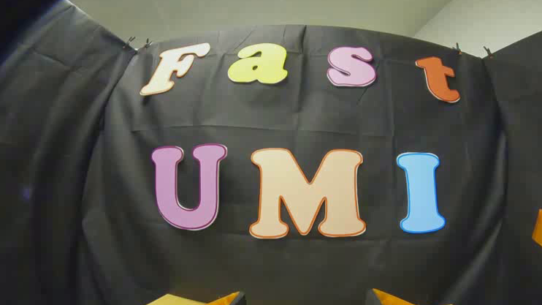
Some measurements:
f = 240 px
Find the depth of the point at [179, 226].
0.694 m
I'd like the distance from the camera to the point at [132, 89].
0.854 m
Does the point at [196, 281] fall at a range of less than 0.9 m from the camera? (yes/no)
yes
